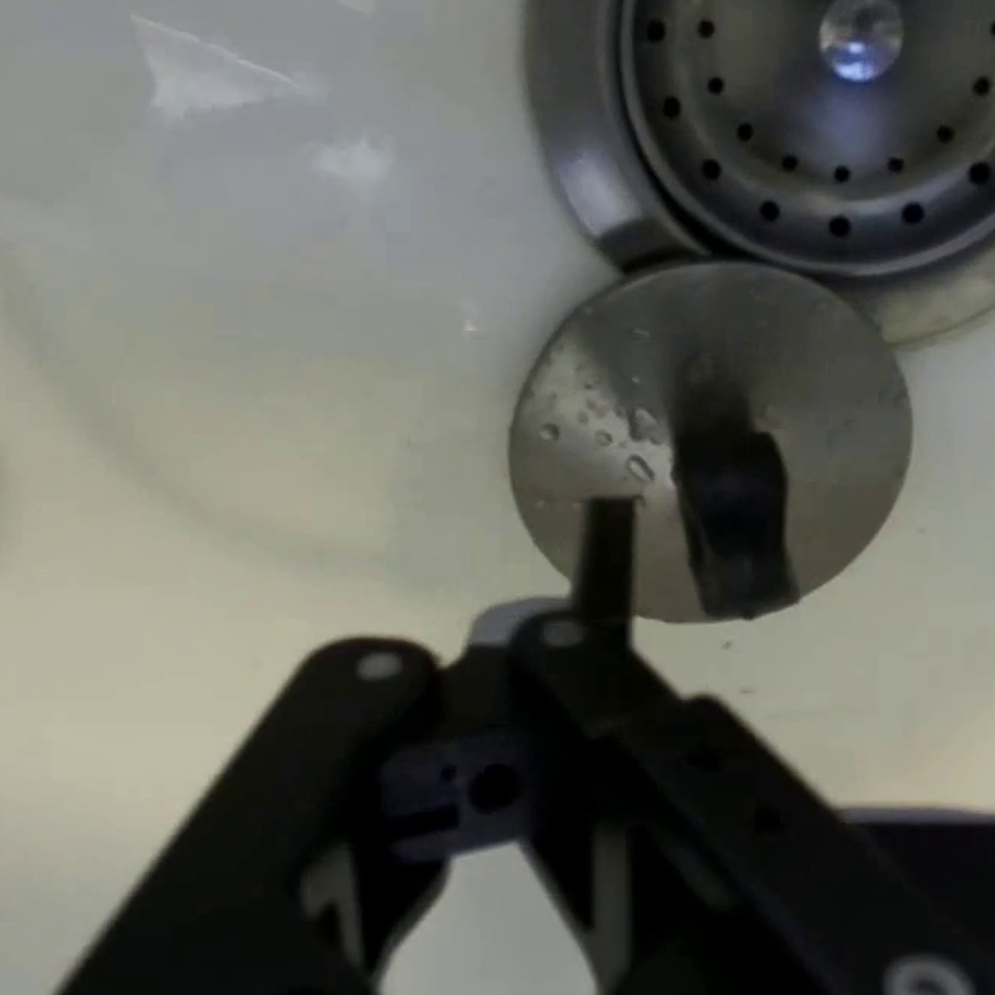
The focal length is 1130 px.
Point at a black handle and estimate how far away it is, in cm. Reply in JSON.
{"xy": [732, 525], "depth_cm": 18.1}
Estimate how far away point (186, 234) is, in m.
0.191
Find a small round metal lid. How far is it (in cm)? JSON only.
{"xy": [588, 419], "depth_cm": 20.2}
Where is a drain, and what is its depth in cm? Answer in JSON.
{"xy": [855, 134], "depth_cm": 19.3}
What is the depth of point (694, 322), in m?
0.195
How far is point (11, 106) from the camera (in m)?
0.178
